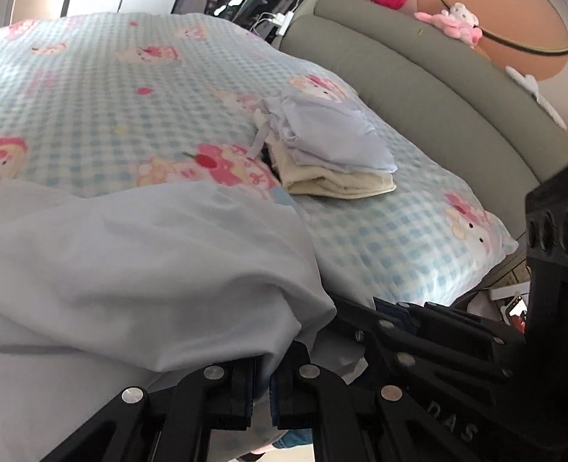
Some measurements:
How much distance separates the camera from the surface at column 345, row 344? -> About 11.4 centimeters
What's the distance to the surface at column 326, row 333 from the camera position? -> About 11.5 centimeters
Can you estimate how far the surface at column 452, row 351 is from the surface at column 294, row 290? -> About 6.9 centimeters
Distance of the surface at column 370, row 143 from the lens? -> About 41.1 centimeters
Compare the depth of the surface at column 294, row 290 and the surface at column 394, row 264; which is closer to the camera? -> The surface at column 294, row 290
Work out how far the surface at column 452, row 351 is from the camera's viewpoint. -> About 8.1 centimeters
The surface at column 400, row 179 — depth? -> About 47.7 centimeters
